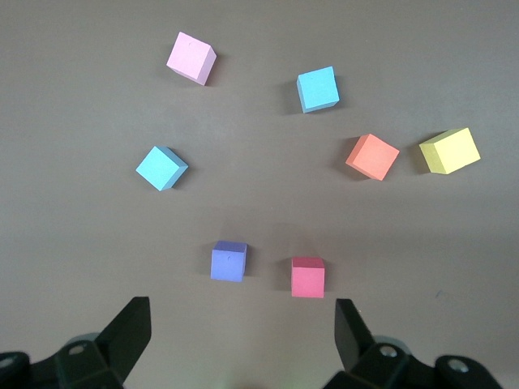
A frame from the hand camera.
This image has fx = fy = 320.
[request] What's the range from the camera to the pink-red block @ (306,269) in cm? No need to be exact.
[reply] 59
[request] Lateral offset, tool tip to the pink-red block @ (306,269) in cm? No need to be exact. Positive means right.
[reply] +9
